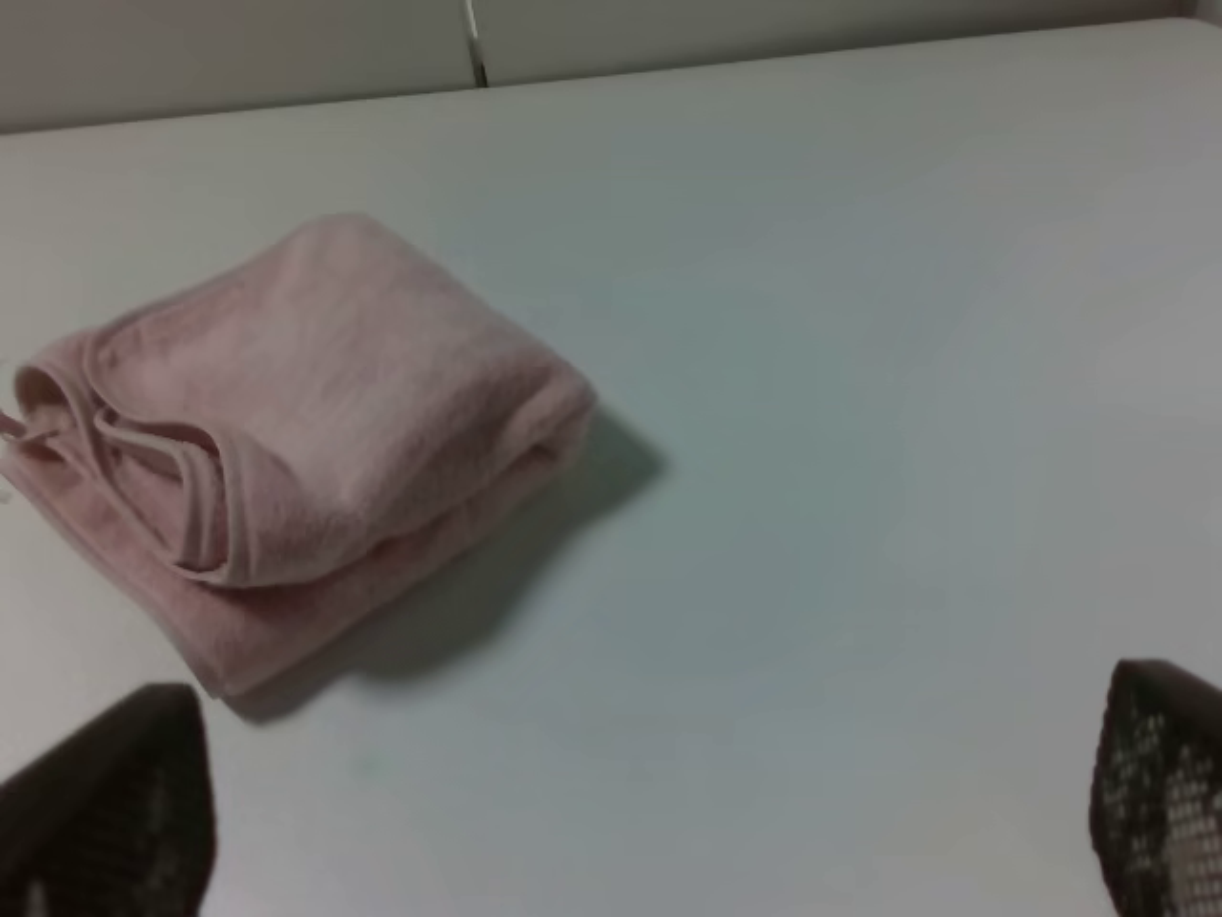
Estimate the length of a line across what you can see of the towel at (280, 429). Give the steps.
Real size ≈ 18.0 cm
Edge pixels: (93, 566), (470, 292)
Size in pixels = √((470 − 93)² + (566 − 292)²) = 466 px
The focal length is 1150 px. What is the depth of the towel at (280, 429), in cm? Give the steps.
Depth = focal length × real size ÷ size in pixels = 1150 × 18.0 ÷ 466 = 44.4 cm
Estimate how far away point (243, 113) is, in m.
0.666
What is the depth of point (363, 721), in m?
0.414
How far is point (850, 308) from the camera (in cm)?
52.0
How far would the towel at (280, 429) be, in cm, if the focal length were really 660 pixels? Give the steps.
Depth = focal length × real size ÷ size in pixels = 660 × 18.0 ÷ 466 = 25.5 cm
